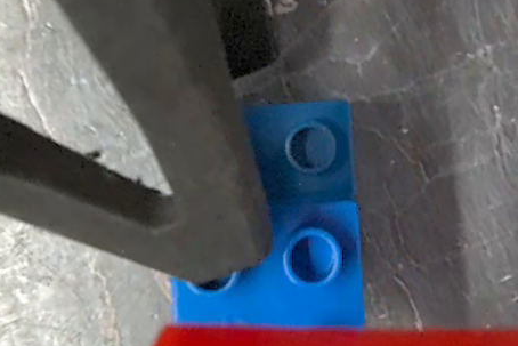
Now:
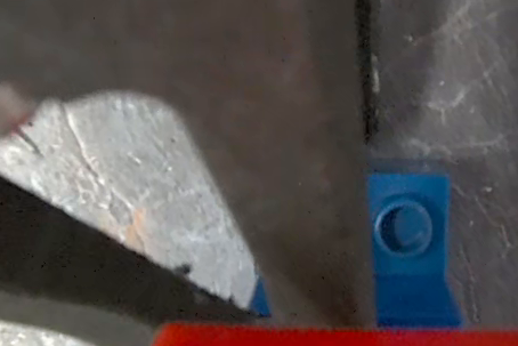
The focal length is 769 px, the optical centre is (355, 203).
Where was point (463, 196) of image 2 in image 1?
[382, 137]
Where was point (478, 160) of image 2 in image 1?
[393, 105]
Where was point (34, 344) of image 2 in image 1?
[11, 300]
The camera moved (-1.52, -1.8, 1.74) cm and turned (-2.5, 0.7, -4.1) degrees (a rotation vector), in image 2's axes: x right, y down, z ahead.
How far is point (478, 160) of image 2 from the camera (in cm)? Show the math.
Match in image 1: (393, 105)
Lens distortion: small, but non-square pixels can throw off triangulation
Depth by eye ≈ 14.4 cm
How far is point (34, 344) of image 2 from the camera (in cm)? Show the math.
Match in image 1: (11, 300)
Lens distortion: small, but non-square pixels can throw off triangulation
Depth by eye ≈ 14.6 cm
